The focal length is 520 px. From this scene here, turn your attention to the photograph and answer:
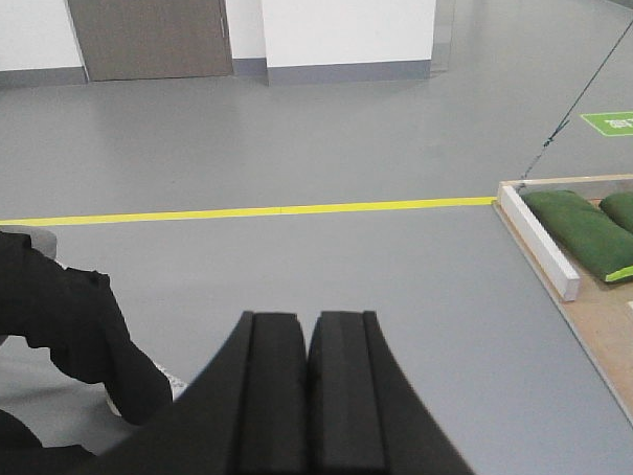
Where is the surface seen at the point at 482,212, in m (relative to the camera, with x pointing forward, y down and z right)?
(1.800, -0.086, 0.574)

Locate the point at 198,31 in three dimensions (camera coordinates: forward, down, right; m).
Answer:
(3.114, -1.255, -0.721)

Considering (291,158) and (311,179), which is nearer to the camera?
(311,179)

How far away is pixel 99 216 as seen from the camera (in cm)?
192.0

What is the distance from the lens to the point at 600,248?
1.452m

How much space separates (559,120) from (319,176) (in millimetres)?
1185

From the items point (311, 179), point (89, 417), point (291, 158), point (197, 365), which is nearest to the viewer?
point (89, 417)

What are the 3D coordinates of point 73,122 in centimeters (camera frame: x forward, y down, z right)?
(272.0, -60.7, -128.4)

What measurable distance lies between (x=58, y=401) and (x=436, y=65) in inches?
107.06

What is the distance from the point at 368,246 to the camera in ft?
5.478

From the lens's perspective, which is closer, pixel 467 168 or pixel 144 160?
pixel 467 168

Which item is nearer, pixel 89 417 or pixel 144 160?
pixel 89 417

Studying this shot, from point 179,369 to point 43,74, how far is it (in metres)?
2.762

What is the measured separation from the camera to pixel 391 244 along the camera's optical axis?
1675 mm

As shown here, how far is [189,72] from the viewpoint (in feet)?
10.684

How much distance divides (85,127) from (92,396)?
1842 mm

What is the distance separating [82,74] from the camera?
3.253 meters

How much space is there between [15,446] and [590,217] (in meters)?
1.534

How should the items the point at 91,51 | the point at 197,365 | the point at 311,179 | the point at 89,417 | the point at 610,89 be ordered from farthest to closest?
the point at 91,51 > the point at 610,89 > the point at 311,179 > the point at 197,365 > the point at 89,417

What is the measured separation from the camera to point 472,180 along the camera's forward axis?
1.994 m

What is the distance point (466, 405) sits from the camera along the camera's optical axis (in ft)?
3.823

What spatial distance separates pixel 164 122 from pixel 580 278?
206.0 cm

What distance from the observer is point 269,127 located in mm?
2542
